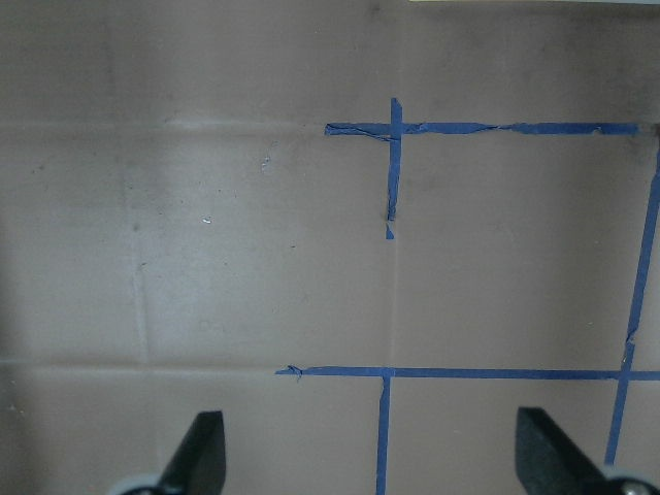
Q1. depth from camera for the spot at (262, 364)
Give it in inches. A rough figure will do. Leave out the unit.
A1. 19

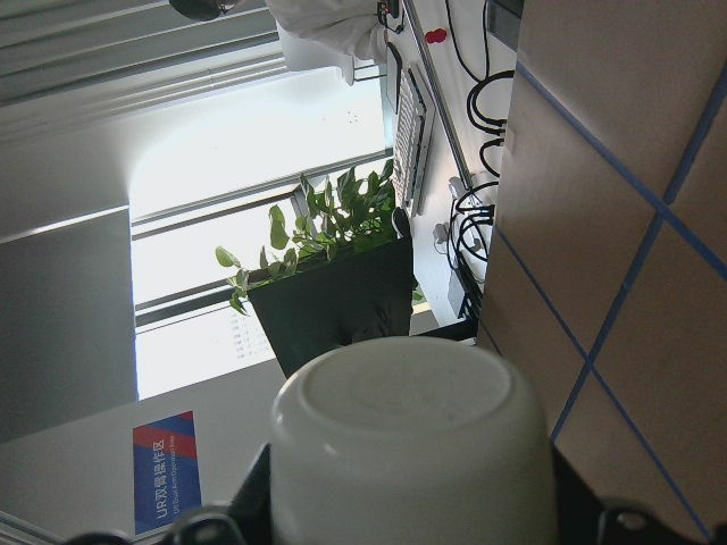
Q2. depth from camera for the spot at (342, 408)
Give it in inches. A rough figure will do. Leave out the unit.
A2. 4

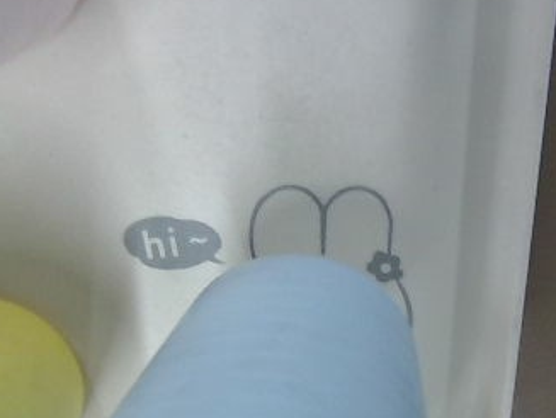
Q3. depth from camera for the spot at (41, 417)
Give it in inches. A rough figure will do. Leave out the unit.
A3. 8

